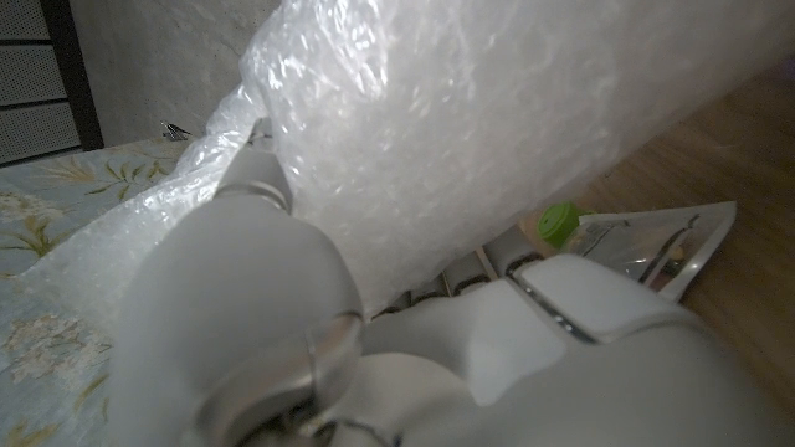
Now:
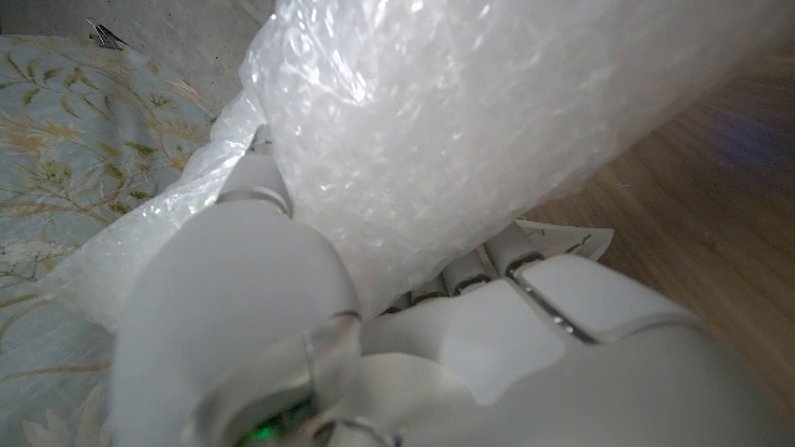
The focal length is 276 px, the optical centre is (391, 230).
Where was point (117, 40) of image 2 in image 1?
[183, 132]
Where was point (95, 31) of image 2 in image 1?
[167, 130]
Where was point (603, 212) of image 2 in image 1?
[705, 185]
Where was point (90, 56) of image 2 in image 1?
[164, 150]
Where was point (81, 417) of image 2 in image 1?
out of view
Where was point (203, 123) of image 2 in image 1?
hidden
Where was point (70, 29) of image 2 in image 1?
[150, 134]
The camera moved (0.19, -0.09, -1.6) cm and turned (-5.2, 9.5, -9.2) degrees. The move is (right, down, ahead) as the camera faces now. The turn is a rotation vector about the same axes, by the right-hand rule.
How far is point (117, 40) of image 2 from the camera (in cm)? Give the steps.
Same point in image 1: (183, 132)
Lens distortion: small, but non-square pixels can throw off triangulation
Depth ≈ 73.4 cm
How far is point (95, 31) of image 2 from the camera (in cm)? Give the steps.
Same point in image 1: (167, 130)
Lens distortion: small, but non-square pixels can throw off triangulation
Depth ≈ 70.4 cm
